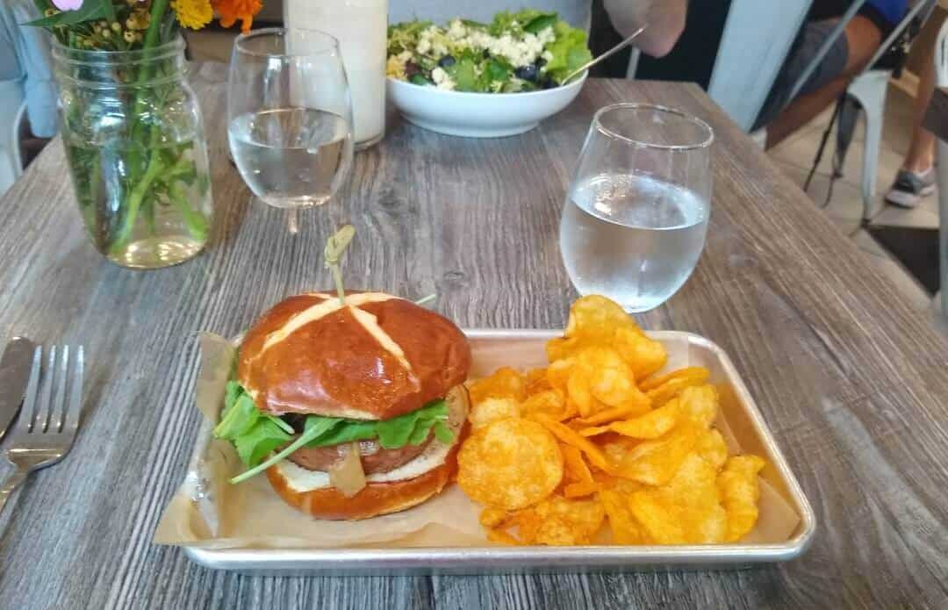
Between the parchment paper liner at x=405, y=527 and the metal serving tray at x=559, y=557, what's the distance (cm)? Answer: Approx. 9.8 cm.
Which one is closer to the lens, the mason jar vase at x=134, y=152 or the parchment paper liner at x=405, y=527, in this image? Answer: The parchment paper liner.
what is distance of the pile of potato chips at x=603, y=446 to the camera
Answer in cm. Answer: Approx. 62.7 cm.
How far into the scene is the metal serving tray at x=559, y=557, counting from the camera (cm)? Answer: Approx. 54.2 cm.
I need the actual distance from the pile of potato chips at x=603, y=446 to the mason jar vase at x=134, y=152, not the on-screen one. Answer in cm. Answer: Approx. 36.7 cm.
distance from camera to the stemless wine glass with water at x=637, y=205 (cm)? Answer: Approx. 73.5 cm.
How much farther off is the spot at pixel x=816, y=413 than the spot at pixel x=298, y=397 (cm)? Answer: Approx. 11.7 cm.
